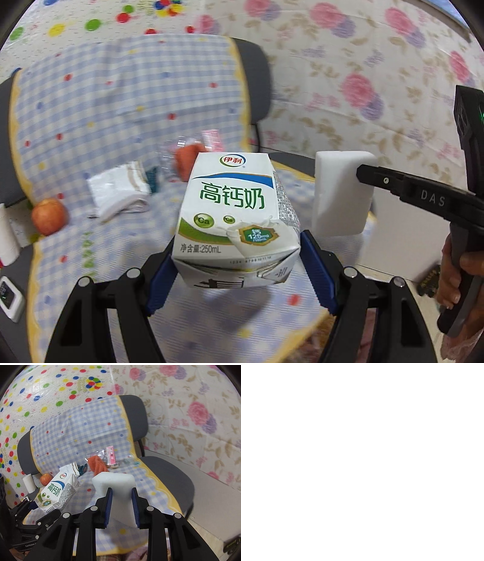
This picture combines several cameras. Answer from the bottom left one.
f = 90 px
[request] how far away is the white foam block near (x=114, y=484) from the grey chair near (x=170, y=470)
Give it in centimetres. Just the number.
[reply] 26.2
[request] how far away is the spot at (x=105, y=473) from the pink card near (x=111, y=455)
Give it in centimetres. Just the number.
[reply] 29.5
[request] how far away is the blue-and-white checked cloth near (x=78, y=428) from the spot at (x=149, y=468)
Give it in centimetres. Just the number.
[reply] 37.7
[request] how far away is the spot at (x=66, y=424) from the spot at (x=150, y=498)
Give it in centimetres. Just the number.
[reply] 48.6
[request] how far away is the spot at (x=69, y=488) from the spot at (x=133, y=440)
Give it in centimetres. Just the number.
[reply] 39.0
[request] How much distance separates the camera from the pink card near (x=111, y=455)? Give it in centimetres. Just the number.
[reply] 43.7
